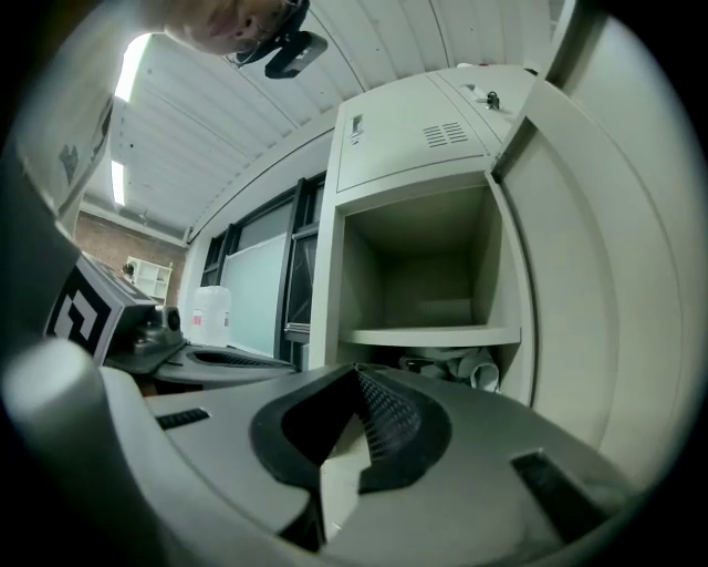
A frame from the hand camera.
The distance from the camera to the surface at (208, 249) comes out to 256cm.
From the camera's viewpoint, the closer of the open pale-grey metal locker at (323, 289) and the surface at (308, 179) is the open pale-grey metal locker at (323, 289).
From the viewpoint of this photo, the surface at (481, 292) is 35cm away.
